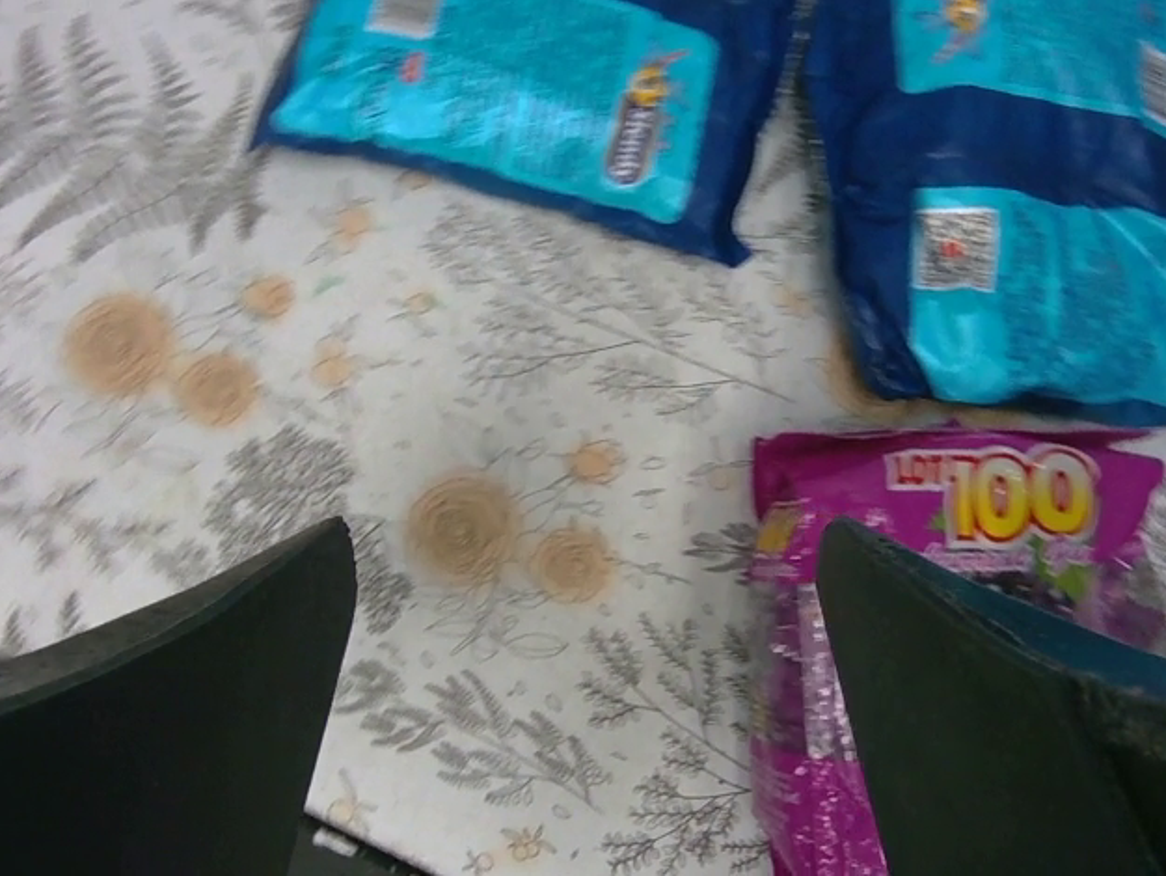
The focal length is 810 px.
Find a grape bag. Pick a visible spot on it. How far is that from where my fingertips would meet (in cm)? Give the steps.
Where the fingertips would meet: pixel (584, 537), depth ≈ 14.9 cm
Grape bag: pixel (572, 94), depth ≈ 28.5 cm
Ahead = object depth - fingertip depth = 28.5 - 14.9 = 13.6 cm
Right of the fingertips ≈ -0.5 cm
Down from the fingertips ≈ -14.0 cm
Distance = √(ahead² + right² + down²) = √(13.6² + (-0.5)² + (-14.0)²) = 19.5 cm
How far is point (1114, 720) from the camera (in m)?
0.065
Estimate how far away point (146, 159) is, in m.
0.313
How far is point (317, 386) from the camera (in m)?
0.300
